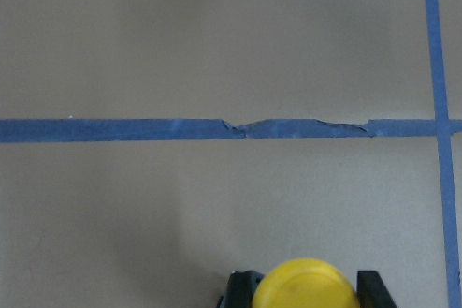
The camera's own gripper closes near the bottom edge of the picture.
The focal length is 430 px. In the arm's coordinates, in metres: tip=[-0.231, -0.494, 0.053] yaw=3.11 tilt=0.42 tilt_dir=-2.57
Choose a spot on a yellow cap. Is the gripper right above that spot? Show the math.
Yellow cap: at (305, 302)
Going straight down, the gripper lands at: (304, 301)
Error right in the picture: about -0.009 m
Error up in the picture: about 0.004 m
Picture right, in the arm's axes = (cos(yaw), sin(yaw)) = (cos(3.11), sin(3.11)) = (-1.000, 0.032)
Picture up, in the arm's axes = (-sin(yaw), cos(yaw)) = (-0.032, -1.000)
Move = error right * picture right + error up * picture up = -0.009 * (-1.000, 0.032) + 0.004 * (-0.032, -1.000) = (0.009, -0.004) m
Goal = tip + move = (-0.231, -0.494) + (0.009, -0.004) = (-0.222, -0.498) m
Distance to move = sqrt(0.009^2 + (-0.004)^2) = 0.010 m
Lined up (within 0.02 m)? 0.010 < 0.02, so yes
